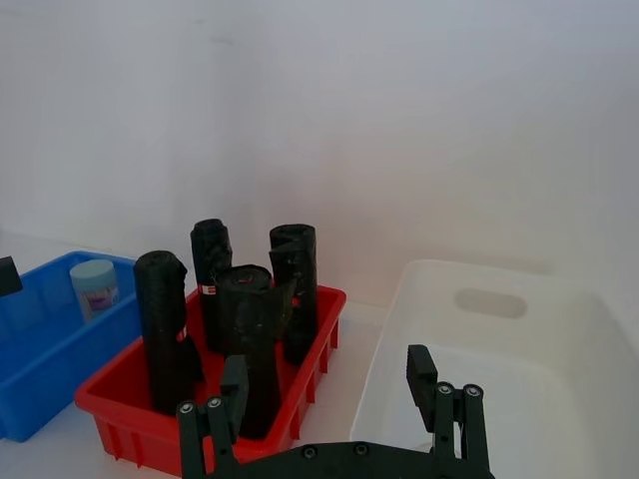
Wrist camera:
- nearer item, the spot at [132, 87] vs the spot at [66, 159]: the spot at [132, 87]
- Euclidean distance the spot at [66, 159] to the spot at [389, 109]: 55 cm
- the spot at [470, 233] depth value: 49 cm
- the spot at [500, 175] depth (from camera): 45 cm
